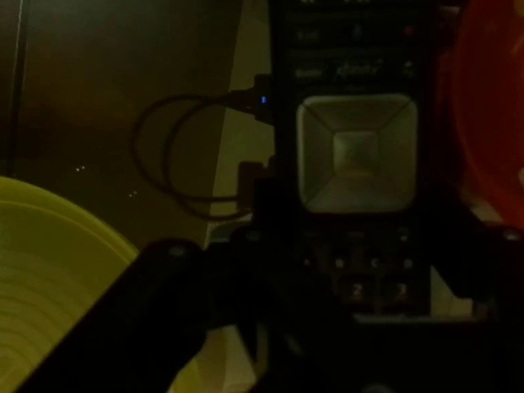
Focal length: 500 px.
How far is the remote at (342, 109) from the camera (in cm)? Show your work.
True span: about 4.4 cm
Edges: (272, 109), (429, 109)
Apparent span = 429 - 272 = 157 px
Distance from the camera = focal length * true span / apparent span = 500 * 4.4 / 157 = 14.0 cm
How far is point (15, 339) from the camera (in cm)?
20.6
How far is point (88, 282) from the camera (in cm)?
19.9
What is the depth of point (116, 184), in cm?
29.4
